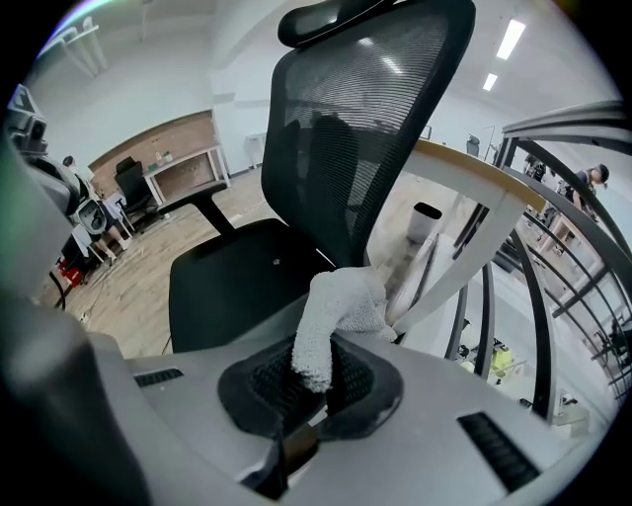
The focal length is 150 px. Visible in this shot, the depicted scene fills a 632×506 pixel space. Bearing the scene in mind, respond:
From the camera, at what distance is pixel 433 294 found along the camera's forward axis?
386 millimetres

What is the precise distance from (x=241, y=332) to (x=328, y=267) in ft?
0.823

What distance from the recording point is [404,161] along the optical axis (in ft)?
0.473

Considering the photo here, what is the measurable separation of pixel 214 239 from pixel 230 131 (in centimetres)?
296.2

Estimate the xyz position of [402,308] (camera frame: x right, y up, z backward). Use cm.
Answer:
(45.4, -29.3, -72.6)

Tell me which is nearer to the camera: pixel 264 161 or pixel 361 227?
pixel 361 227

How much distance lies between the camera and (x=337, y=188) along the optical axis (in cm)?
23.3

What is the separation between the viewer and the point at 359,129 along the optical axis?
0.170 m

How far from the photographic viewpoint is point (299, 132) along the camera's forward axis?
0.865 feet

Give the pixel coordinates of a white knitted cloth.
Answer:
[336, 310]

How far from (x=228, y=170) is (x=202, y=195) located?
281.5 cm

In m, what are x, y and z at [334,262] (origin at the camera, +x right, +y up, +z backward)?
(0.034, -0.016, -0.327)

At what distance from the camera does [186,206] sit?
1.787 metres

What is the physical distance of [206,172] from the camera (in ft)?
7.220

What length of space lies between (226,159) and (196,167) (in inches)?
22.96

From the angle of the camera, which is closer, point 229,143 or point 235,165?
point 229,143

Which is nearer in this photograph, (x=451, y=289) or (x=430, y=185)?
(x=451, y=289)

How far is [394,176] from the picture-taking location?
0.157 meters
